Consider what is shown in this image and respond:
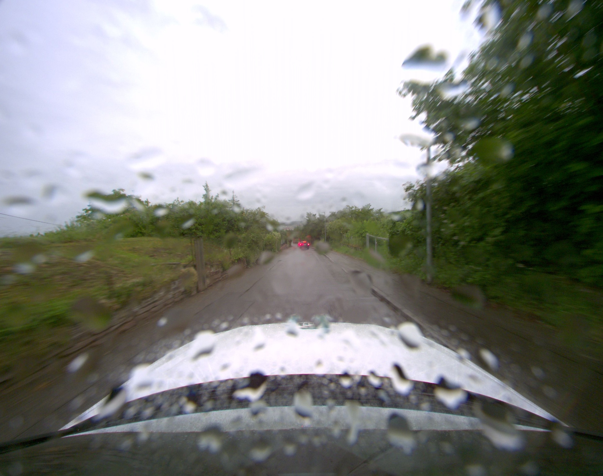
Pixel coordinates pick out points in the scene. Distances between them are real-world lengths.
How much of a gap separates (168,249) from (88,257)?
3.02 metres

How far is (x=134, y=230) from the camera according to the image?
15510mm

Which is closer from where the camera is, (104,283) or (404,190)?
(104,283)

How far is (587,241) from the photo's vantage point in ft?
10.9

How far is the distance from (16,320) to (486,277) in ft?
22.9

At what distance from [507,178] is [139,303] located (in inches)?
283

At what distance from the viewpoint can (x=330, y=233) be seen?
32195 millimetres

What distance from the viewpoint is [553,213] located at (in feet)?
12.1

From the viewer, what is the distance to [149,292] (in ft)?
14.9

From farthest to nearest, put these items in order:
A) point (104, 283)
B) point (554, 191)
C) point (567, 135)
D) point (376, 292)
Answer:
point (376, 292) > point (104, 283) > point (554, 191) > point (567, 135)

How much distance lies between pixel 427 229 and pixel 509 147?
510 centimetres

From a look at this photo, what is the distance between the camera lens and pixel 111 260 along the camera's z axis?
673 centimetres

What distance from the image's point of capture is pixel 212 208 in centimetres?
1337

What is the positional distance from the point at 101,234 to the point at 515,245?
14910 mm

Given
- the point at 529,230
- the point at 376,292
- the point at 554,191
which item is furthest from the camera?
the point at 376,292

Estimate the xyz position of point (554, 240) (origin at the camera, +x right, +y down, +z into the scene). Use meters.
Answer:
(4.49, 0.07, 4.08)

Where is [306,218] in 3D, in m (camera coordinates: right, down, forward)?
(0.35, -5.53, 68.37)

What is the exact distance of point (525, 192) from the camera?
3.78 metres

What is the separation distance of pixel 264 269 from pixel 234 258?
2.15m

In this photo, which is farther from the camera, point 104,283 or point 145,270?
point 145,270

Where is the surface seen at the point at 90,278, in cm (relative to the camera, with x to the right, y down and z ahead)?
(-451, 87, 472)

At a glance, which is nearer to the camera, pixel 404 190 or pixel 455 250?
pixel 455 250

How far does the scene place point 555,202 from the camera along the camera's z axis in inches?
141
